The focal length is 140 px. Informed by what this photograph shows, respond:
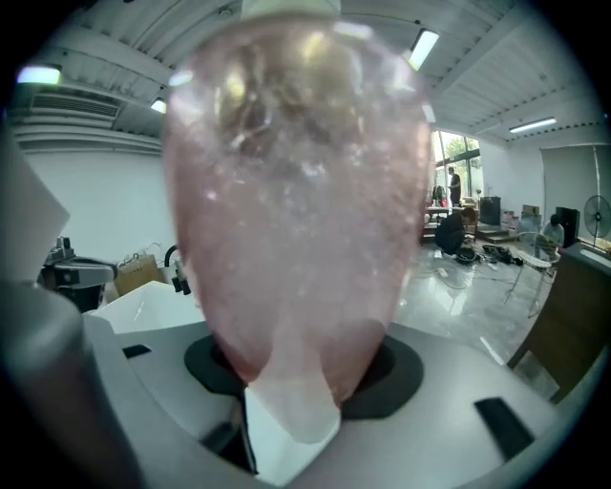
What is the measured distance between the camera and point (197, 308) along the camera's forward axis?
58.3 centimetres

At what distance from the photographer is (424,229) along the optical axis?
9.142ft
